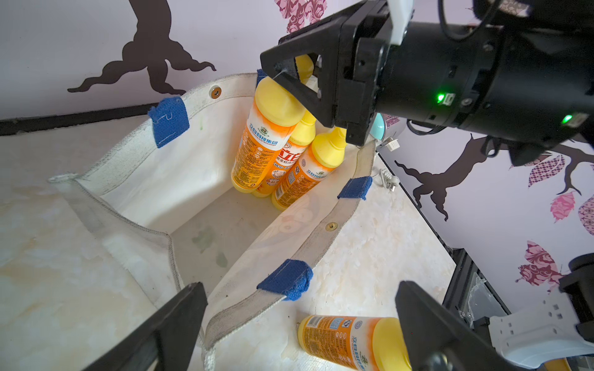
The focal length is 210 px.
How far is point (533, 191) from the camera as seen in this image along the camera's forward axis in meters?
0.545

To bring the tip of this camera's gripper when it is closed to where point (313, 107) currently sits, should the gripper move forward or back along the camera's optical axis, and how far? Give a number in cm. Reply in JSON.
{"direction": "forward", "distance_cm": 7.9}

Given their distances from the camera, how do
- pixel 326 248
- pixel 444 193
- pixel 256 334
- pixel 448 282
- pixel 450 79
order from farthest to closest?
pixel 444 193 > pixel 448 282 > pixel 256 334 > pixel 326 248 > pixel 450 79

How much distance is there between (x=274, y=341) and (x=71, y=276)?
30.0 centimetres

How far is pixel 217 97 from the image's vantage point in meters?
0.240

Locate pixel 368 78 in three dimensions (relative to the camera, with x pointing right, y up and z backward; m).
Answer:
(0.044, 0.059, -0.130)

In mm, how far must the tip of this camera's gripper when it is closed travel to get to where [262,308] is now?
75

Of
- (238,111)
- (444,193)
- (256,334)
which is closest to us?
(238,111)

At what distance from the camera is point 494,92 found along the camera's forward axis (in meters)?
0.119

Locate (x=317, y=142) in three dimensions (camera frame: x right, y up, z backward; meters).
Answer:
(0.027, 0.049, -0.307)

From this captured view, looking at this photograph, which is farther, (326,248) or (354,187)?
(354,187)

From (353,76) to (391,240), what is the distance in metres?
0.545

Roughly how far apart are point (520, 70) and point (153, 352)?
0.207 metres

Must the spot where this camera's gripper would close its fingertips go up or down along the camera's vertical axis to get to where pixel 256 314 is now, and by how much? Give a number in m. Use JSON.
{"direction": "down", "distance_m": 0.040}

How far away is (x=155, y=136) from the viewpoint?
6.96 inches

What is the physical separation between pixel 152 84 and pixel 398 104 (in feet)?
1.587

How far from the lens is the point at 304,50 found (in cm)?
15.3

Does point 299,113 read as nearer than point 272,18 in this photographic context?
Yes

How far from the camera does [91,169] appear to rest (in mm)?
133

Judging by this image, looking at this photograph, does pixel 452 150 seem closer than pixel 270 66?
No

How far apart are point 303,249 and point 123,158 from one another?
0.173 m

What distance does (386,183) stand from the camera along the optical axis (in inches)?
26.26

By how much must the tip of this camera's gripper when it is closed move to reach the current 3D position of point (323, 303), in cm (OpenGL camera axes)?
(5.0, -18.4, -31.8)

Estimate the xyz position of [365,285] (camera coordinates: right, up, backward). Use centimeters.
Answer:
(15.2, -23.1, -47.5)

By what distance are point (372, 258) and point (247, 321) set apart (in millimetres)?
451

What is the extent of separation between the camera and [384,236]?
0.571m

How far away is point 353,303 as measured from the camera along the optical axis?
1.450 feet
